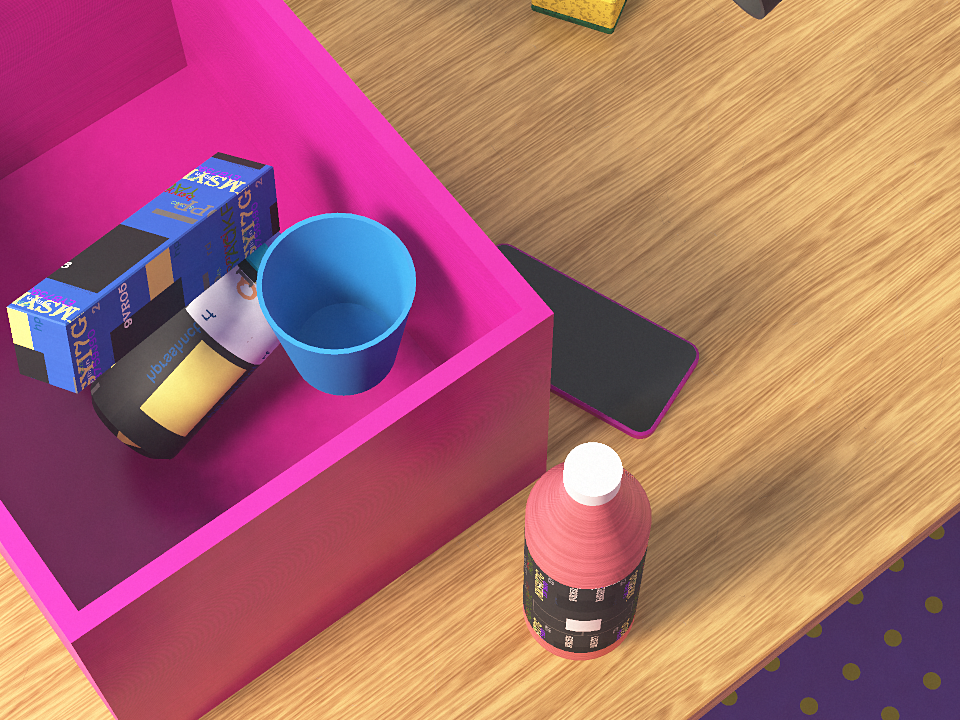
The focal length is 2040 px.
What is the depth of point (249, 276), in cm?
118.3
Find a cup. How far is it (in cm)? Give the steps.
Location: (338, 299)
Edge pixels: (307, 380), (356, 215)
Size in pixels = √((356 − 307)² + (380 − 215)²) = 172 px
Physical size ≈ 10.0 cm
Depth = focal length × physical size / size in pixels = 2040 × 10.0 / 172 = 118.6 cm
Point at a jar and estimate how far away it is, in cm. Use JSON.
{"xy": [187, 365], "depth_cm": 119.4}
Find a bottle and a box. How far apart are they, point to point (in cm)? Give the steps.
Bottle: pixel (584, 553), depth ≈ 107.5 cm
Box: pixel (143, 272), depth ≈ 108.1 cm
Offset across the image ≈ 27.7 cm
Depth offset = 108.1 − 107.5 = 0.6 cm
Total distance = √(offset across the image² + depth offset²) = √(27.7² + 0.6²) = 27.7 cm
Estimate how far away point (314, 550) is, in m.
1.116
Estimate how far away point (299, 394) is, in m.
1.295
